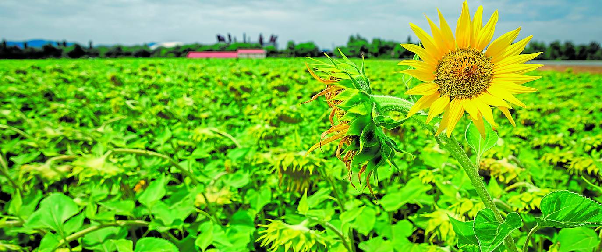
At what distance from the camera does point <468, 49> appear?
51.8 centimeters.
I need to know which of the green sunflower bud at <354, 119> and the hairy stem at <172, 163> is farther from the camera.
The hairy stem.
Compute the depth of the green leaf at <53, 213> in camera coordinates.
101.6 centimeters.
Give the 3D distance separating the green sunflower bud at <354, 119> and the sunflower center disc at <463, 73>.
15.6 centimeters.
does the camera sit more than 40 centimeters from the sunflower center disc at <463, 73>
Yes.
